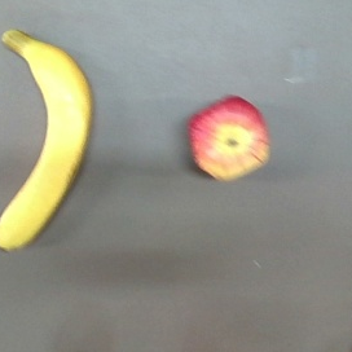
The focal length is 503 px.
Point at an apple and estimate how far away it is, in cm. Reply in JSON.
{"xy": [229, 137], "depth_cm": 39.9}
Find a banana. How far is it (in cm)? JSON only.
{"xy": [49, 140], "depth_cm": 42.1}
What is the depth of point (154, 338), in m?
0.500
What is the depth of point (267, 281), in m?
0.493
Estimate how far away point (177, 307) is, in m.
0.494
